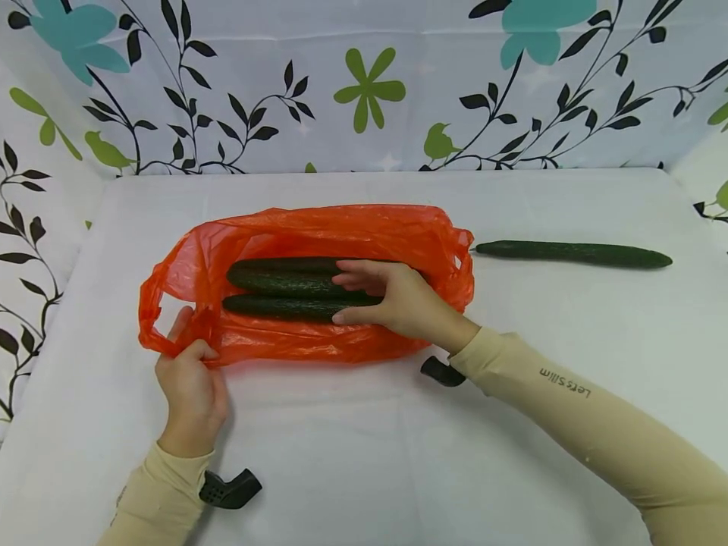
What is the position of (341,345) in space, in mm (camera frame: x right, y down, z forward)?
(-28, 96, 436)

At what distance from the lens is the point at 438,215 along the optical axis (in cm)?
54.6

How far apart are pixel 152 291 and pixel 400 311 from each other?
24.5cm

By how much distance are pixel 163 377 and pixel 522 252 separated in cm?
51.1

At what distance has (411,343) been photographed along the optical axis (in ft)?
1.523

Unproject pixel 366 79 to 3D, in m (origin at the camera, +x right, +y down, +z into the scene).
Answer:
(0.003, -0.297, 0.507)

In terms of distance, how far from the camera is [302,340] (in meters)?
0.427

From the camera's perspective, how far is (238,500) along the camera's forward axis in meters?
0.335

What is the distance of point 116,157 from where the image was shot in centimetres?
59.9

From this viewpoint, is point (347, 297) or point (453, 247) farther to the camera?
point (347, 297)

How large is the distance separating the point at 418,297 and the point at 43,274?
511 millimetres

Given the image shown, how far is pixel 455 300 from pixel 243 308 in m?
0.279

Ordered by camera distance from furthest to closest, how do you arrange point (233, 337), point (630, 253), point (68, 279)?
1. point (630, 253)
2. point (68, 279)
3. point (233, 337)

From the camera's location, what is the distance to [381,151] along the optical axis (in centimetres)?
62.2

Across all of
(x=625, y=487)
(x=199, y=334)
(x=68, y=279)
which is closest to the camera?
(x=625, y=487)

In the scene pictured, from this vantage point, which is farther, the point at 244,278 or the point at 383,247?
the point at 244,278

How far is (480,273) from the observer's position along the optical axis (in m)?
0.566

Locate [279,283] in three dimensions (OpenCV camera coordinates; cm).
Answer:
(-11.3, 1.6, 47.8)

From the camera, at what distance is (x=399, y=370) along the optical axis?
469 mm

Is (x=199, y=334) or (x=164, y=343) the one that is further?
(x=199, y=334)

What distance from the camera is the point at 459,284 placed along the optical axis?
1.433 ft

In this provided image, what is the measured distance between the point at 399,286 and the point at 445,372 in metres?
0.125

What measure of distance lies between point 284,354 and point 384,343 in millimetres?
123
